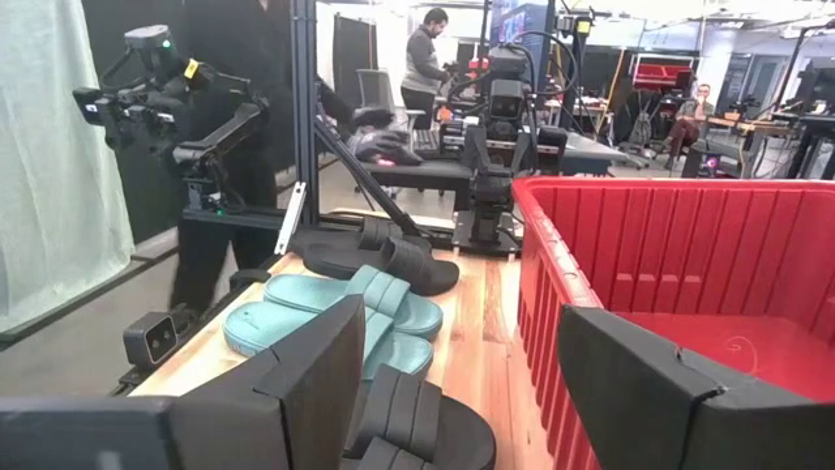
**Question:** how far ahead along the gripper direction is the black slide @ (x=415, y=431)
Use mm. Number only.
**Answer:** 180

**Question:** Compute the lateral displacement of the black slide @ (x=415, y=431) from the center of the fingertips. Use mm.
**Answer:** left: 14

**Question:** vertical offset, wrist-cam image, gripper line to the black slide @ (x=415, y=431)
Use mm.
**Answer:** down: 222

